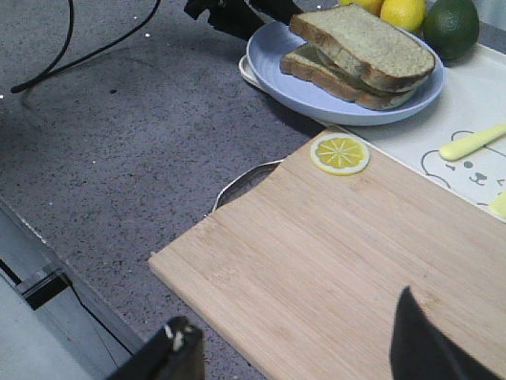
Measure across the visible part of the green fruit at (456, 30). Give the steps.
Real size ≈ 6.6 cm
Opposite edges: (422, 30), (478, 30)
Apparent size = 478 − 422 = 56 px
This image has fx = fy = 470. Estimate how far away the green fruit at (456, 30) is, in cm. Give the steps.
Depth = focal length × real size ÷ apparent size = 470 × 6.6 ÷ 56 = 55.4 cm
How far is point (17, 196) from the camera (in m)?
0.43
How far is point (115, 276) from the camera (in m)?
0.38
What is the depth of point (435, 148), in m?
0.50
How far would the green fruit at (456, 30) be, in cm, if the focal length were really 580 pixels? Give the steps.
Depth = focal length × real size ÷ apparent size = 580 × 6.6 ÷ 56 = 68.4 cm
